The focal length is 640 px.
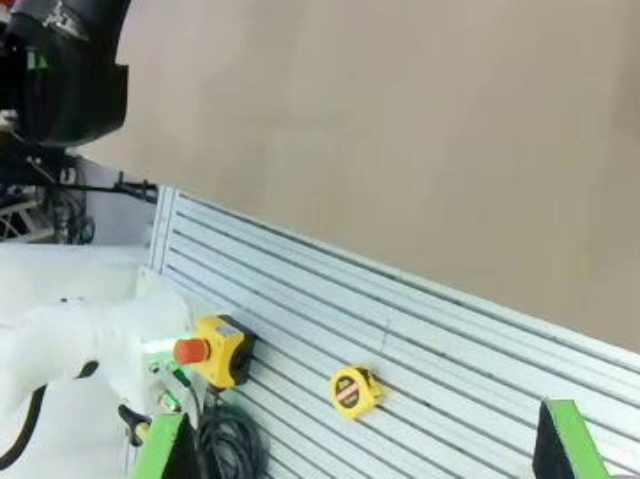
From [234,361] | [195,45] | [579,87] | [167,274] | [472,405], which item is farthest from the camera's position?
[167,274]

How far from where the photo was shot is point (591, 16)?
0.42m

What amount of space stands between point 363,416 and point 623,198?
0.45 metres

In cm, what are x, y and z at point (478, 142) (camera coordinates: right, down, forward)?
(12.4, -7.7, 49.3)

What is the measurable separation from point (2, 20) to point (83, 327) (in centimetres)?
121.1

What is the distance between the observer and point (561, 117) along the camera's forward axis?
0.44 meters

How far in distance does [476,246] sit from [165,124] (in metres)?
0.48

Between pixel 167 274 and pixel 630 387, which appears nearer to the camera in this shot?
pixel 630 387

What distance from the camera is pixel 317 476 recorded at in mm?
808

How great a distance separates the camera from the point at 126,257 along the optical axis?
217.5cm

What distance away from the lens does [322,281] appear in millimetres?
805

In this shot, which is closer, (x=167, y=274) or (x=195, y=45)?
(x=195, y=45)

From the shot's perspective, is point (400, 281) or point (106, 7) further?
point (400, 281)

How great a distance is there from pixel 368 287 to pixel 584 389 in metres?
0.28

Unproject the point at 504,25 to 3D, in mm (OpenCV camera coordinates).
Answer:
(145, -170, 475)

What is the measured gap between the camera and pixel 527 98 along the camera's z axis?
46.3cm

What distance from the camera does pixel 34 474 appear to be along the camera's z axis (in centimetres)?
183.2

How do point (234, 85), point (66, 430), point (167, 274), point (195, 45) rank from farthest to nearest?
1. point (66, 430)
2. point (167, 274)
3. point (195, 45)
4. point (234, 85)

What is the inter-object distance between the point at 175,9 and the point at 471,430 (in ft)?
2.10

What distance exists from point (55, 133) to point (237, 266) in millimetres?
427

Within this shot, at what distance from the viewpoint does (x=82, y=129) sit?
1.810 feet

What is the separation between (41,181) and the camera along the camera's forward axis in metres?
2.90

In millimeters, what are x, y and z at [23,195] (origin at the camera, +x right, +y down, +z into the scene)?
(-1661, -245, 3342)
